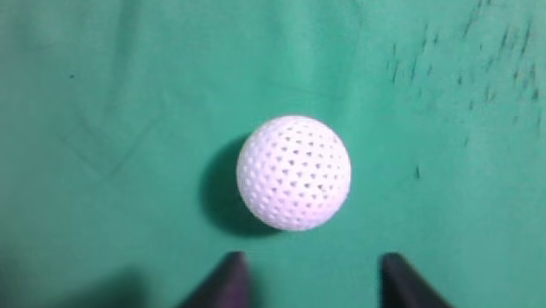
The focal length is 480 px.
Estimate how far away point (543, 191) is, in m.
0.18
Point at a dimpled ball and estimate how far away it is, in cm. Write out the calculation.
Position in the image: (293, 170)
Endpoints: (236, 173), (350, 173)
Size in pixels = 350 - 236 = 114 px
Real size ≈ 3.9 cm
Distance from the camera = focal length × real size / size in pixels = 480 × 3.9 / 114 = 16.4 cm
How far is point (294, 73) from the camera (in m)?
0.19
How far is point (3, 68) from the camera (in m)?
0.20
